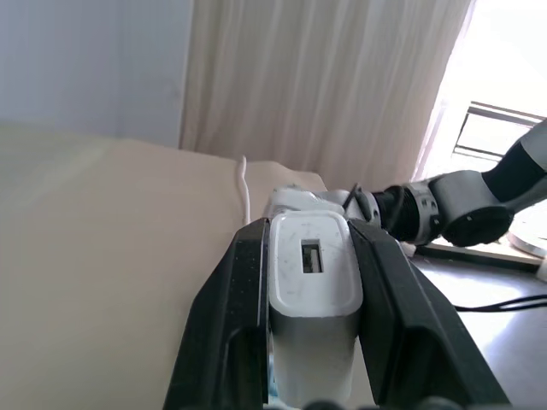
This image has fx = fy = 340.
closer to camera: the spot at (459, 243) or the white charger seen at (312, 283)?
Options: the spot at (459, 243) | the white charger seen at (312, 283)
-> the white charger seen at (312, 283)
Are the camera and the spot at (284, 368) separated by more than 50 mm?
Options: No | Yes
-> Yes
The spot at (248, 26) vs the spot at (478, 241): how much deeper into the scene is the first?
Options: 868 mm | 2121 mm | 1356 mm | 3315 mm
-> 868 mm
